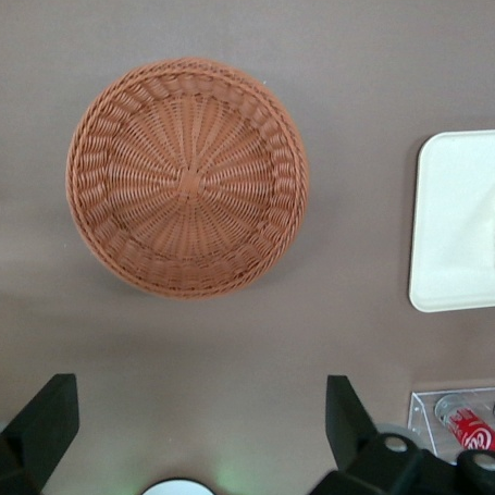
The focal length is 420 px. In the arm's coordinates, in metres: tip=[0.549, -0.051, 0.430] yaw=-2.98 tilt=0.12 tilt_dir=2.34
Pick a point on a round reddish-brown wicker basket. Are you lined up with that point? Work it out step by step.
Round reddish-brown wicker basket: pixel (187, 177)
Spot straight below the gripper: (204, 205)
Error right in the image ≈ -0.020 m
Error up in the image ≈ 0.037 m
Image right, in the arm's axes = (cos(yaw), sin(yaw)) = (cos(-2.98), sin(-2.98)) = (-0.987, -0.161)
Image up, in the arm's axes = (-sin(yaw), cos(yaw)) = (0.161, -0.987)
Move = error right * image right + error up * image up = -0.020 * (-0.987, -0.161) + 0.037 * (0.161, -0.987) = (0.026, -0.033) m
New position = tip + move = (0.549, -0.051) + (0.026, -0.033) = (0.575, -0.084) m
Distance to move = sqrt(0.026^2 + (-0.033)^2) = 0.042 m
Lined up (within 0.02 m)? 0.042 >= 0.02, so no
